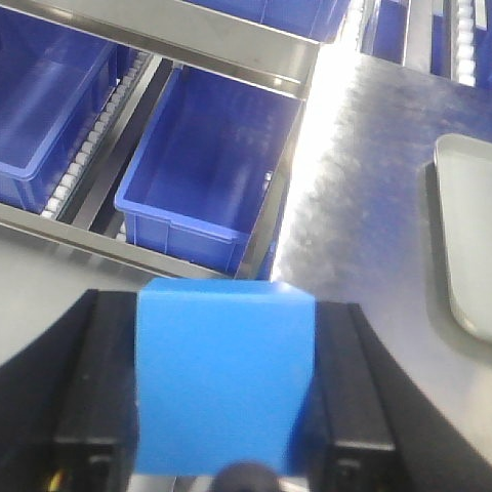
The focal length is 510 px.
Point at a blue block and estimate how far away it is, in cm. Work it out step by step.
Position in the image: (227, 345)
Endpoints: (223, 466), (226, 281)
Size in pixels = √((226 − 223)² + (466 − 281)²) = 185 px
True size ≈ 3.6 cm
Distance = focal length × true size ÷ size in pixels = 510 × 3.6 ÷ 185 = 9.9 cm
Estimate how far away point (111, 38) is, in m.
0.69
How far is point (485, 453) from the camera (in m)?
0.32
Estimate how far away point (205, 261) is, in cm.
97.7
